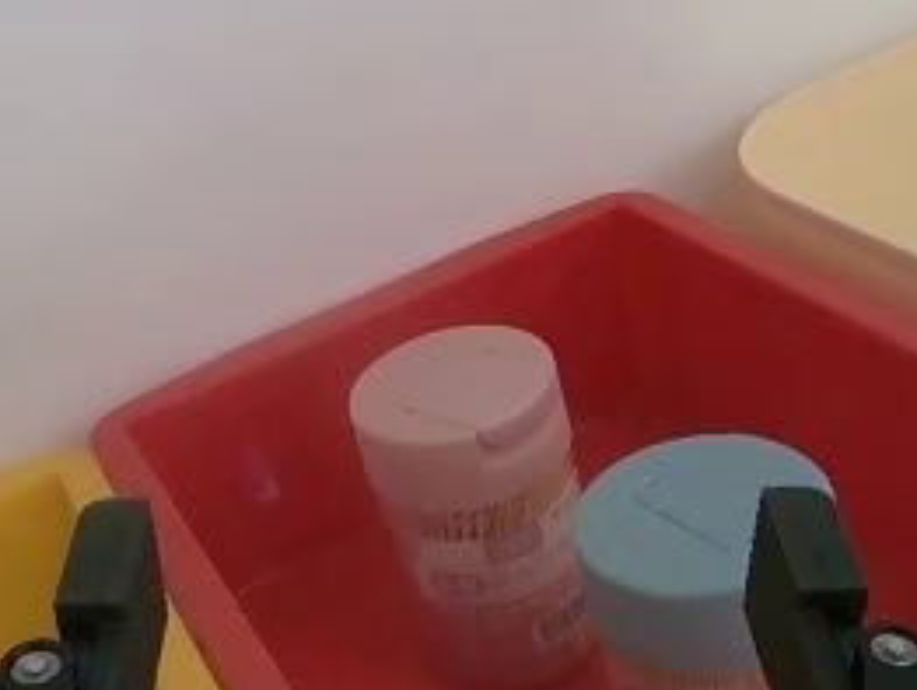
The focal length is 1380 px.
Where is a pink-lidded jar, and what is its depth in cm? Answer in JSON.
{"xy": [456, 415], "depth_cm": 32.1}
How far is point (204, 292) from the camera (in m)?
0.378
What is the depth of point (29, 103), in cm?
33.9
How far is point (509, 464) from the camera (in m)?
0.320
